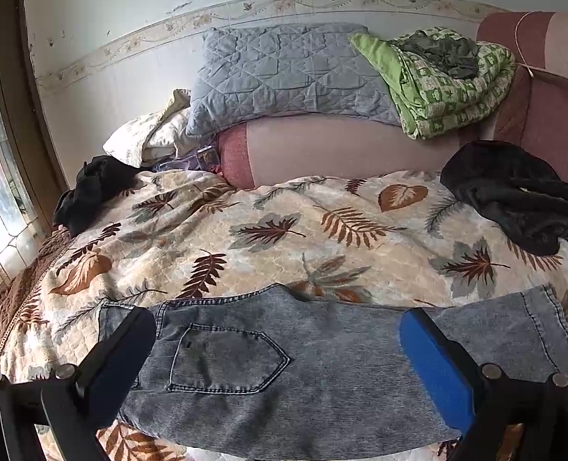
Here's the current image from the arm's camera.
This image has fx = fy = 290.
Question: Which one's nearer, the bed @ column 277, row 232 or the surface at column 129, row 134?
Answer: It looks like the bed @ column 277, row 232 is nearer.

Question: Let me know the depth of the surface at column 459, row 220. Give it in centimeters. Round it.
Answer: It's 52 centimeters away.

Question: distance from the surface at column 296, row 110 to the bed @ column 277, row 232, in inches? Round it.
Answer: Approximately 15 inches.

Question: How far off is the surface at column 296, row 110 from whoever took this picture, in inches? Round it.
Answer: It's roughly 29 inches from the lens.

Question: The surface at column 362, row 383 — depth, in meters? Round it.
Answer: Its depth is about 0.27 meters.

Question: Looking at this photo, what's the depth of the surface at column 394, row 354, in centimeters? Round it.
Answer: It's about 30 centimeters away.

